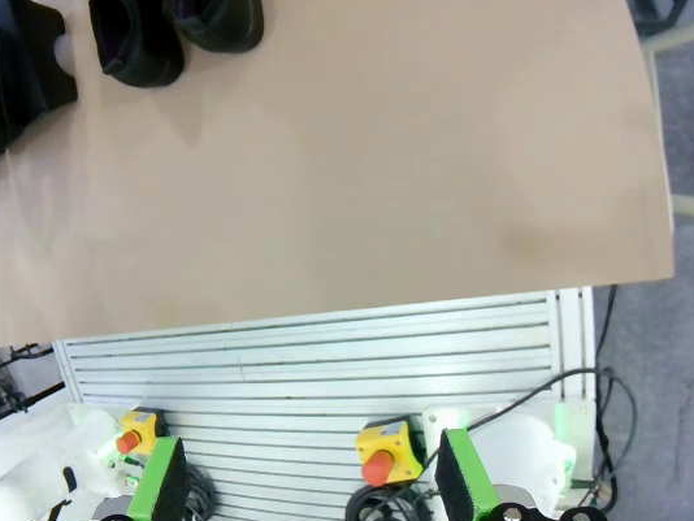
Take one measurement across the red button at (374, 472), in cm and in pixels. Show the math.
True span ~ 4.9 cm
Endpoints: (369, 484), (385, 451)
Span in pixels = sqrt((385 - 369)**2 + (484 - 451)**2) = 37 px
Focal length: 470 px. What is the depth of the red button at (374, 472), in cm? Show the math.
Depth = focal length * true span / span in pixels = 470 * 4.9 / 37 = 62.2 cm
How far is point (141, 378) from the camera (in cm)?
88.2
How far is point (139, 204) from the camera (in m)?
0.58
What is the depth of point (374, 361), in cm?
65.6
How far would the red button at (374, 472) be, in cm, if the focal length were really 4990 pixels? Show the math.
Depth = focal length * true span / span in pixels = 4990 * 4.9 / 37 = 660.8 cm
